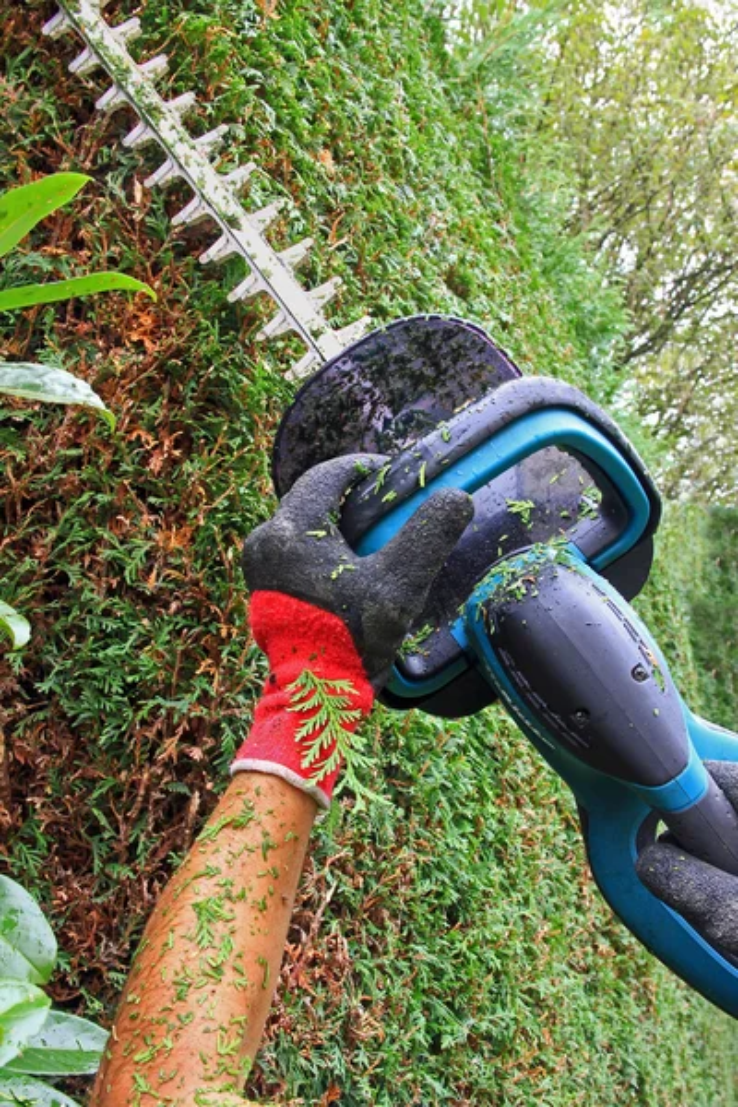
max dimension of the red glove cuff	3.9 inches
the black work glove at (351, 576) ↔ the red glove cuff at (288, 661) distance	2.3 inches
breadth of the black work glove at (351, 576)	3.9 inches
